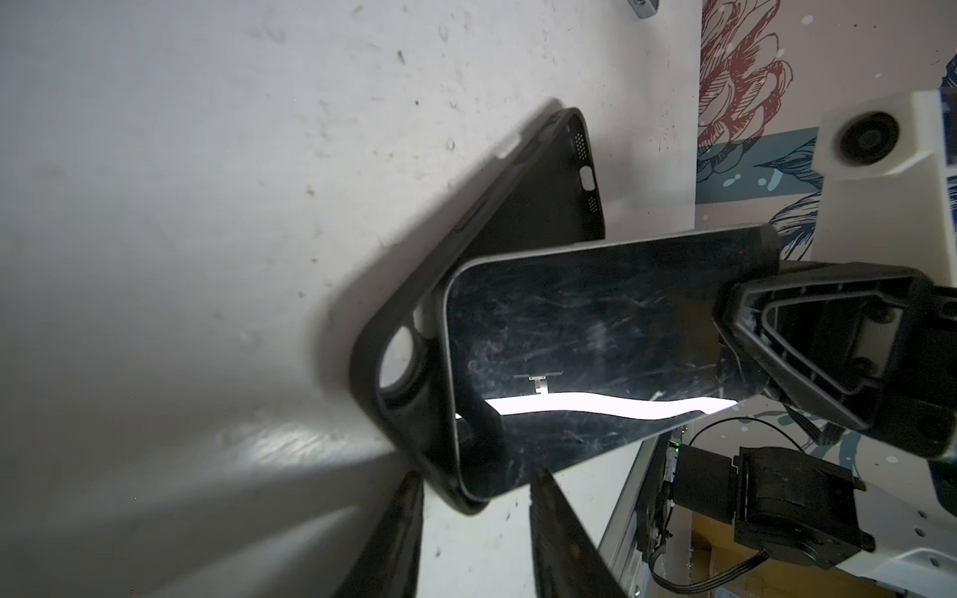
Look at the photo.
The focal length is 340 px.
* **claw alignment to the phone at 596,337:** right by 4.2 cm, up by 2.3 cm
* **the phone at 596,337 approach depth from the gripper tips:** 3.5 cm
